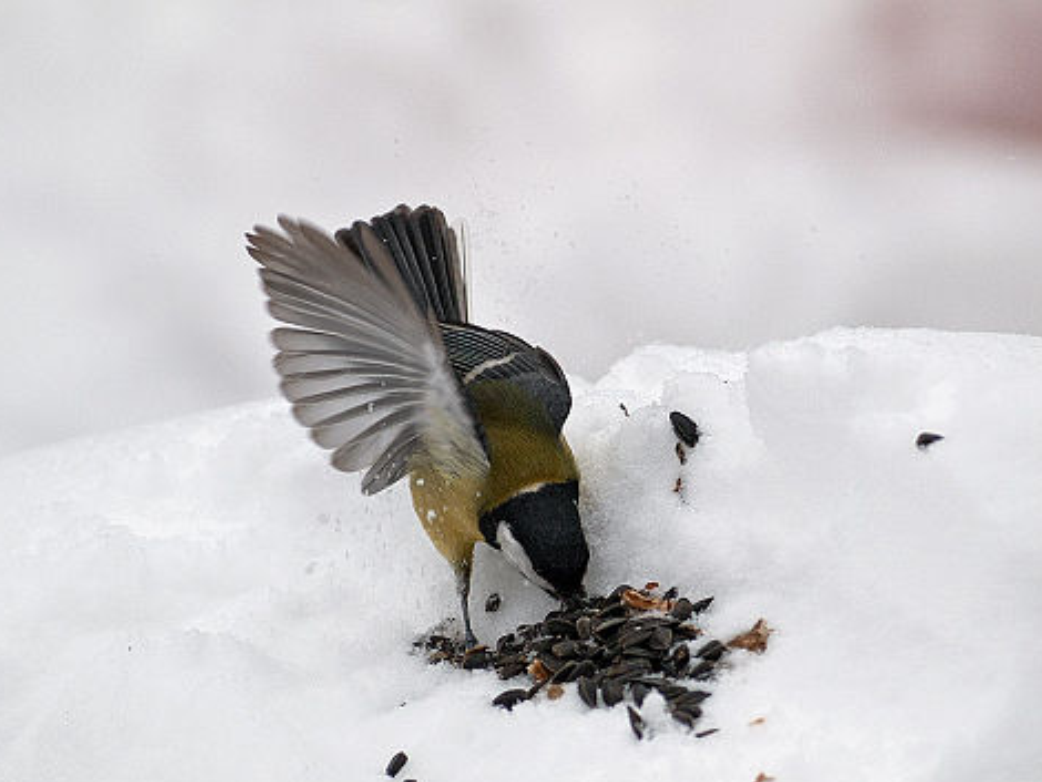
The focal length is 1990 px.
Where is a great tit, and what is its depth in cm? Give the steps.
Location: (424, 393)
Endpoints: (291, 220), (579, 588)
Apparent size = √((579 − 291)² + (588 − 220)²) = 467 px
True size ≈ 11.0 cm
Depth = focal length × true size / apparent size = 1990 × 11.0 / 467 = 46.9 cm
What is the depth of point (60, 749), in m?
0.412
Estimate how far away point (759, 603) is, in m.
0.434
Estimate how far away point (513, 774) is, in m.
0.400
